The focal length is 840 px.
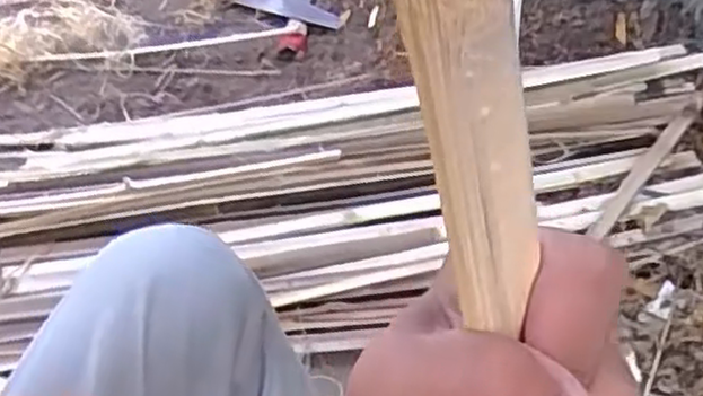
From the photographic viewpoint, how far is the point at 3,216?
131.3 centimetres

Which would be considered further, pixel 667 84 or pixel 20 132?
pixel 20 132

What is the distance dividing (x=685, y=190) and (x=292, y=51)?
0.832m

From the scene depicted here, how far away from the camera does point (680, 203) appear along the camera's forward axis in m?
1.082

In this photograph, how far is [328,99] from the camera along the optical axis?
1425mm

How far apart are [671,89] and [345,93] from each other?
1.700ft

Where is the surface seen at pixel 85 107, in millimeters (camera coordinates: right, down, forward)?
(-522, -177, 1644)

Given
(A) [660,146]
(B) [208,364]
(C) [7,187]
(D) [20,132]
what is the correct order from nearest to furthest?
(B) [208,364] → (A) [660,146] → (C) [7,187] → (D) [20,132]

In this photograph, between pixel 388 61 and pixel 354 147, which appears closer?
pixel 354 147

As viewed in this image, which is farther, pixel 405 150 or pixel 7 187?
pixel 7 187

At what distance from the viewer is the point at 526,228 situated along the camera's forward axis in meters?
0.194

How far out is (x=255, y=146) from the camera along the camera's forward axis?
4.351 ft

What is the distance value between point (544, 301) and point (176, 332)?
0.270m

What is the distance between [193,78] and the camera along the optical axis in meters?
1.703

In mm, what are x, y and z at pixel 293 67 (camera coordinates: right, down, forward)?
(-112, -253, 1633)

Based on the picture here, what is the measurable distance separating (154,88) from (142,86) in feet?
0.076

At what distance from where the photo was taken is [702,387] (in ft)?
2.916

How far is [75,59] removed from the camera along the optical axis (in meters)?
1.750

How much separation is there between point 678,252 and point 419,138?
39.4 cm

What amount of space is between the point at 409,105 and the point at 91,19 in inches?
33.08

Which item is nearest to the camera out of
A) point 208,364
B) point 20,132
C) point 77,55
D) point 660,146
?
point 208,364

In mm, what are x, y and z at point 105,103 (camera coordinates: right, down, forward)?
(-478, -184, 1632)

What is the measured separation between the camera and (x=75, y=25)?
179.5cm
